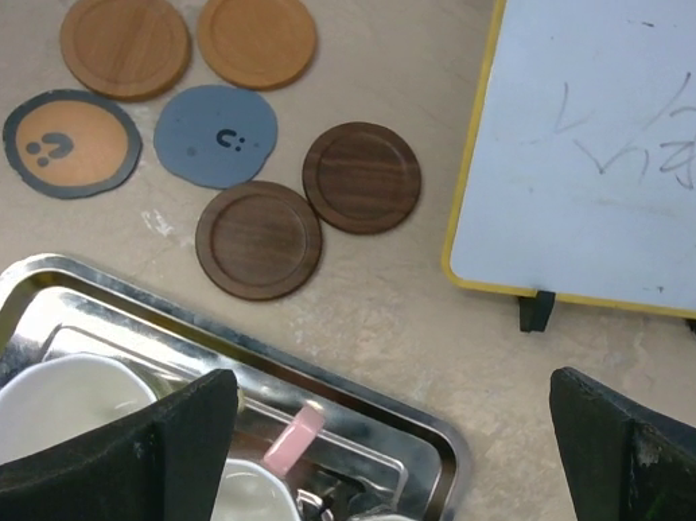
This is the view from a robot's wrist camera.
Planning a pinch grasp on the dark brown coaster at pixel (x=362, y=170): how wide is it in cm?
Edge to edge, the dark brown coaster at pixel (x=362, y=170) spans 9.0 centimeters.
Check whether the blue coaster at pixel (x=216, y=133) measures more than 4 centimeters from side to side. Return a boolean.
true
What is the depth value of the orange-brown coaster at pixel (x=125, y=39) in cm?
The distance between the lens and the orange-brown coaster at pixel (x=125, y=39) is 39.2 centimeters.
